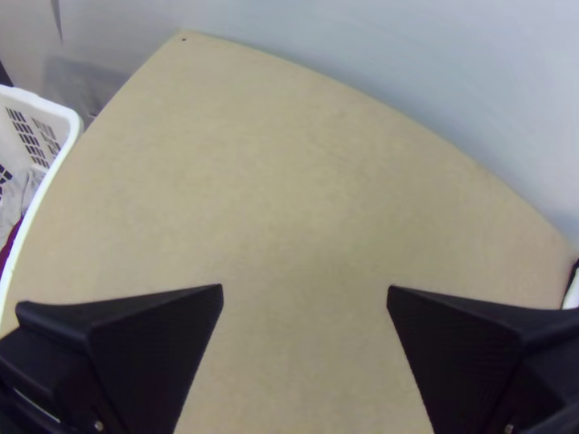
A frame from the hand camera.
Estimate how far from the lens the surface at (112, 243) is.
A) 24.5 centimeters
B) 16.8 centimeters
A
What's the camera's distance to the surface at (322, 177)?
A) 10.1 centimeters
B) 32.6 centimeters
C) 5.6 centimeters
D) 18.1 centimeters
B
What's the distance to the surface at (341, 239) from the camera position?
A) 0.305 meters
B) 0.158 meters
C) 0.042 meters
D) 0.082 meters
A
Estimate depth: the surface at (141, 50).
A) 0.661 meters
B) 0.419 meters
B
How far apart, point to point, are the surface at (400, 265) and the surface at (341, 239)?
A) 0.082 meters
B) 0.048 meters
A
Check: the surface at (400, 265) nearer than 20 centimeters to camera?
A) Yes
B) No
B
